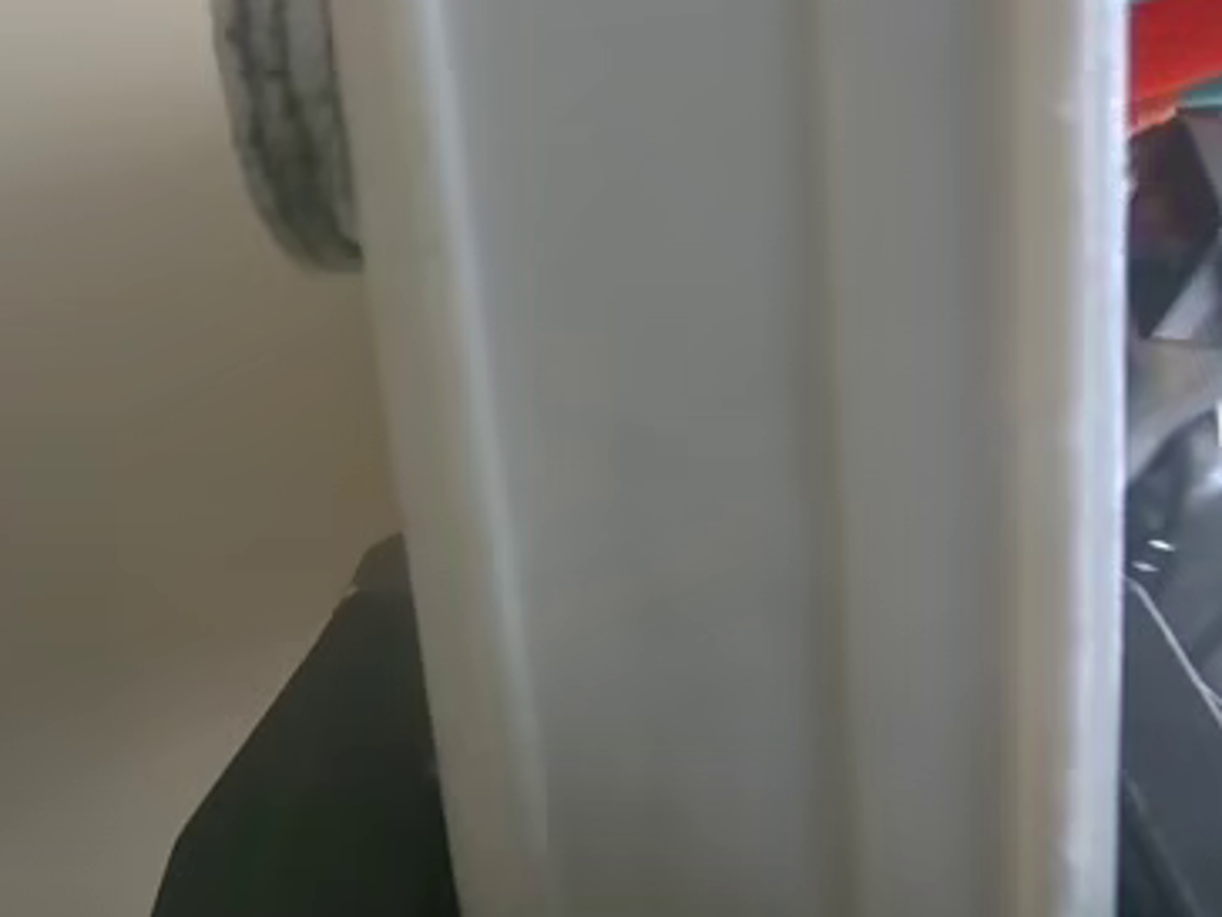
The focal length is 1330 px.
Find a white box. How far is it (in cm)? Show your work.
Position in the image: (767, 482)
Opposite edges: (391, 446), (1119, 446)
Size in the image = 1119 - 391 = 728 px
Real size ≈ 3.1 cm
Depth = focal length * real size / size in the image = 1330 * 3.1 / 728 = 5.7 cm
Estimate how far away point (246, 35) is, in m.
0.063
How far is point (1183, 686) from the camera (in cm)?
7.1
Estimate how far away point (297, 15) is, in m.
0.062
